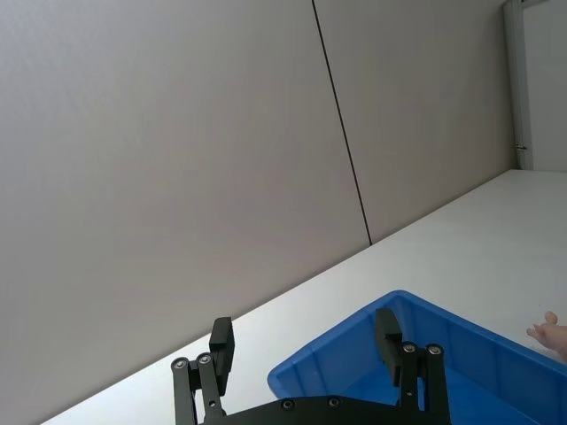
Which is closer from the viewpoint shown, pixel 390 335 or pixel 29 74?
pixel 390 335

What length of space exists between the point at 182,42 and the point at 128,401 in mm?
469

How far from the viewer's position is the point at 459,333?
31.8cm

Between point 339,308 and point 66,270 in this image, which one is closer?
point 66,270

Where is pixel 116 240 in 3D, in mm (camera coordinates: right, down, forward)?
(-223, 44, 459)

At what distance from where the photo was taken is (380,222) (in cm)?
66.3

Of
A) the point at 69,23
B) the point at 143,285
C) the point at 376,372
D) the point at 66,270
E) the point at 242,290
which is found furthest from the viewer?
the point at 242,290

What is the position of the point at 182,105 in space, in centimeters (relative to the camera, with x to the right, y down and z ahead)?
(-13.9, -13.8, 47.3)

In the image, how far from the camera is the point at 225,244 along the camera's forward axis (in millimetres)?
530

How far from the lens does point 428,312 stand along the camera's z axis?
0.35 metres

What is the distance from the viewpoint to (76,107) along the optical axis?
419mm

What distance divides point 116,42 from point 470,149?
685 mm

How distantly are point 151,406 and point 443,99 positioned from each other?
706mm

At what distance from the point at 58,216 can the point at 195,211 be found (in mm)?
168

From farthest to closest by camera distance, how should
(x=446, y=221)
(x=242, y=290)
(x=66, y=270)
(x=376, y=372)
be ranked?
(x=446, y=221)
(x=242, y=290)
(x=66, y=270)
(x=376, y=372)

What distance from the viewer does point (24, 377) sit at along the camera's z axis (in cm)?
43.2

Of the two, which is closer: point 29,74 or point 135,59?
point 29,74

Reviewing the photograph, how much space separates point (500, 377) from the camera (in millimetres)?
295

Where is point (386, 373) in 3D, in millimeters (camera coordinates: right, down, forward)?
(108, 177, 369)

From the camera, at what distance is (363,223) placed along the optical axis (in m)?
0.65

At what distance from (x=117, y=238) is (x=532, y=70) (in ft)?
2.65

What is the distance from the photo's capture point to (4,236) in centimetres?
40.3

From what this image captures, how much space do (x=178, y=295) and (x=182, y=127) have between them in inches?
9.43
